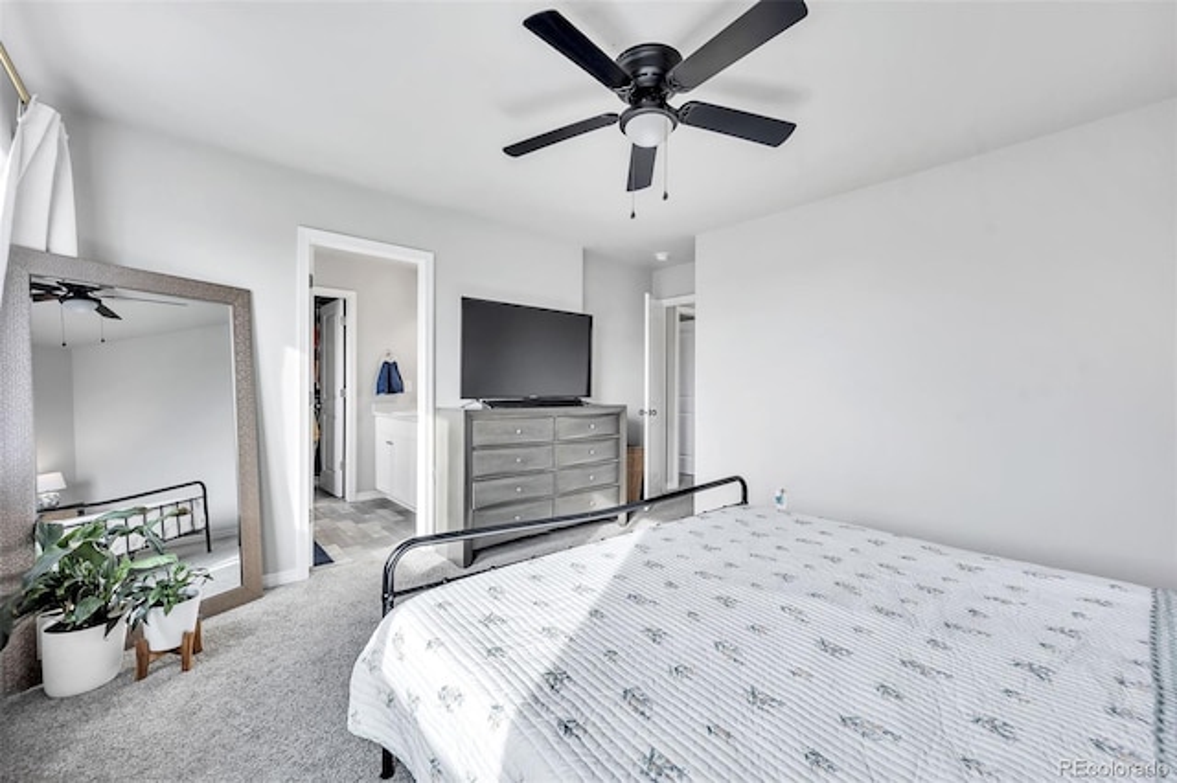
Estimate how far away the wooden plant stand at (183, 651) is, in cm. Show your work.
Edges: (134, 657), (202, 644)
Physical size ≈ 28.2 cm
Size in the image = √((202 − 134)² + (657 − 644)²) = 69 px
Focal length ≈ 480 px
Distance from the camera = focal length × physical size / size in the image = 480 × 28.2 / 69 = 196.2 cm
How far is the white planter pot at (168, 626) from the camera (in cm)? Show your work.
Edges: (143, 633), (198, 616)
Physical size ≈ 24.2 cm
Size in the image = √((198 − 143)² + (633 − 616)²) = 58 px
Distance from the camera = focal length × physical size / size in the image = 480 × 24.2 / 58 = 200.3 cm
